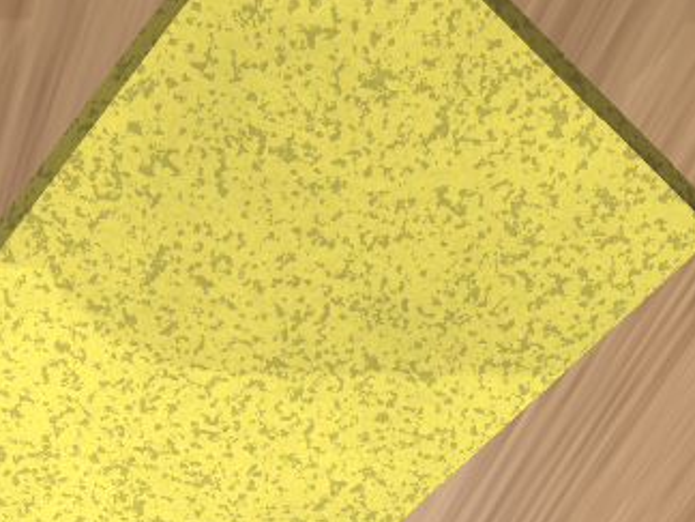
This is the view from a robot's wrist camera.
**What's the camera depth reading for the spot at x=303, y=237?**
About 9.9 cm

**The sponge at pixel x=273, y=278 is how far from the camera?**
About 10.1 cm

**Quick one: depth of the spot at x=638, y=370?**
About 15.2 cm

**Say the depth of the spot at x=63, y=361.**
About 10.3 cm

